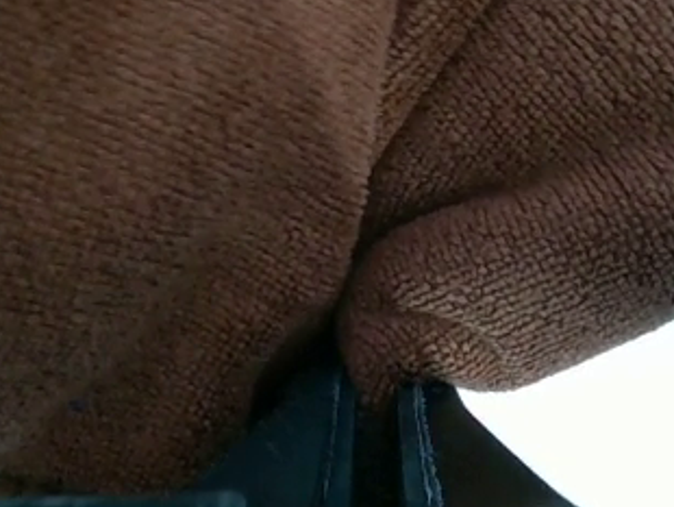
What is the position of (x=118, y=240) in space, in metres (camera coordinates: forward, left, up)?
(0.106, 0.027, 0.002)

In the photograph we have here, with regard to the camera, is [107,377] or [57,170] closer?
[57,170]

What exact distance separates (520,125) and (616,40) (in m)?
0.017

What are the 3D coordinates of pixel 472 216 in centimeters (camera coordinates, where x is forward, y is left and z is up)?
(12.1, -1.9, 0.5)

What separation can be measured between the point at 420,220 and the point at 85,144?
0.161ft

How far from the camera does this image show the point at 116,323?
11.3 centimetres

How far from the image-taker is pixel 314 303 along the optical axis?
4.97 inches

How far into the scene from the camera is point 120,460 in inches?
4.96

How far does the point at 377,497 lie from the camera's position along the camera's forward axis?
0.121 metres

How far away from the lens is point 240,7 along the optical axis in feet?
0.338

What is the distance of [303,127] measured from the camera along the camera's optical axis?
11.4 centimetres

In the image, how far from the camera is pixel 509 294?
119 mm

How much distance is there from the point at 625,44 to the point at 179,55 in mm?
58

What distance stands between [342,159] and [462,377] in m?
0.035

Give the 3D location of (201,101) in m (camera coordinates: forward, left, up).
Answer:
(0.105, 0.016, 0.019)

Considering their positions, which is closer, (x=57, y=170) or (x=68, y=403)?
(x=57, y=170)

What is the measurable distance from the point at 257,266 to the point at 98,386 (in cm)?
2.7

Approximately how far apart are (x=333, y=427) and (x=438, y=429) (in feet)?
0.041

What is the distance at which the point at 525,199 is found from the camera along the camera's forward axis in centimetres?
12.0

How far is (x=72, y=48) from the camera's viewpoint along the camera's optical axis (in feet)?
0.311
